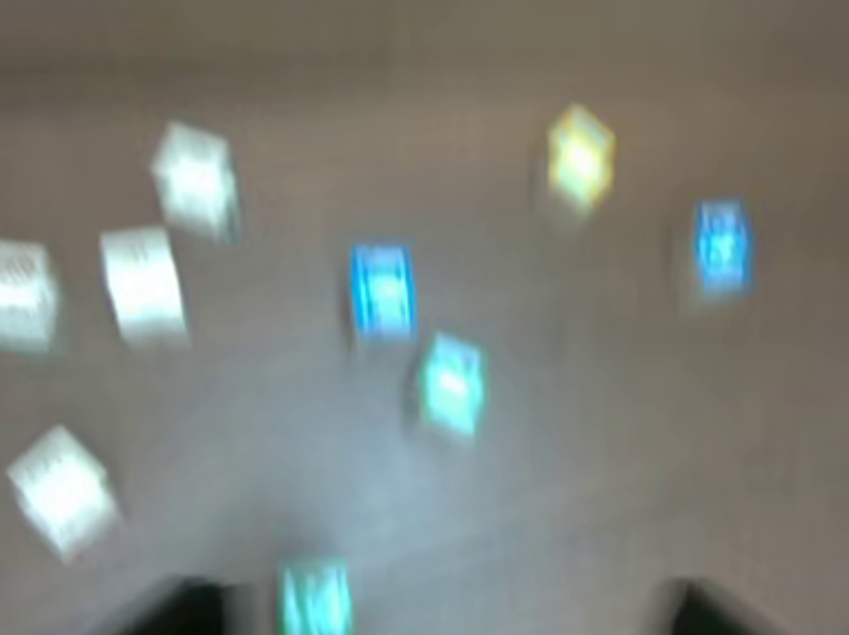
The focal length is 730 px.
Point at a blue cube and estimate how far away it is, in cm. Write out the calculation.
Position in the image: (382, 272)
Edge pixels: (350, 291), (413, 291)
Apparent size = 413 - 350 = 63 px
Actual size ≈ 3.0 cm
Depth = focal length · actual size / apparent size = 730 · 3.0 / 63 = 34.8 cm
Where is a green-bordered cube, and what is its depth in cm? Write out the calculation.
Position in the image: (451, 375)
Edge pixels: (419, 375), (484, 397)
Apparent size = √((484 - 419)² + (397 - 375)²) = 69 px
Actual size ≈ 3.3 cm
Depth = focal length · actual size / apparent size = 730 · 3.3 / 69 = 34.9 cm
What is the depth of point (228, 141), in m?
0.394
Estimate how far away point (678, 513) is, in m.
0.375
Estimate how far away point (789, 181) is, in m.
0.447
